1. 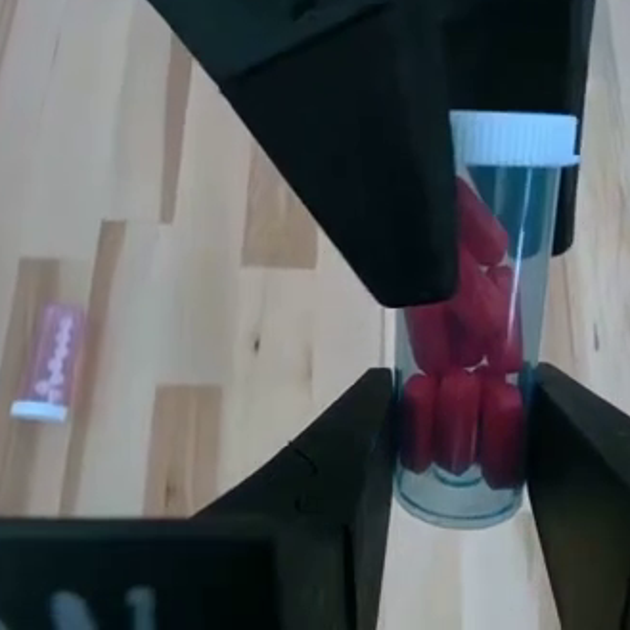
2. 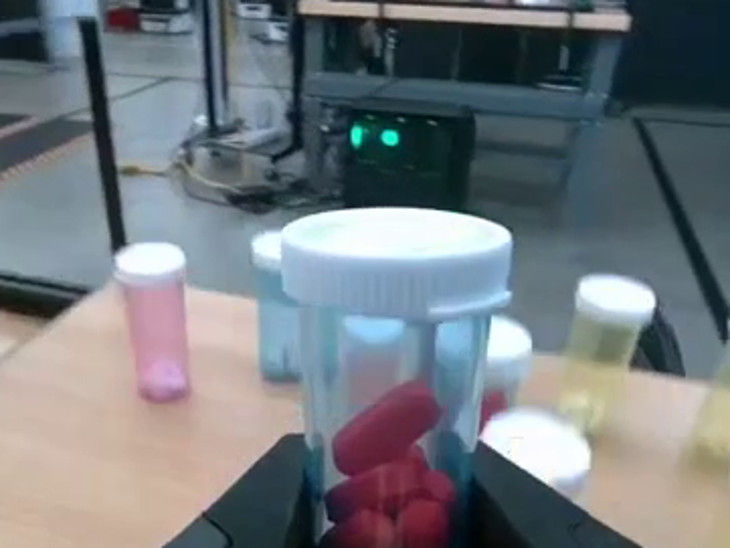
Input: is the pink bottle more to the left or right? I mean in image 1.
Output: Left
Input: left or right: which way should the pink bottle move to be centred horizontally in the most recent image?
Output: Right
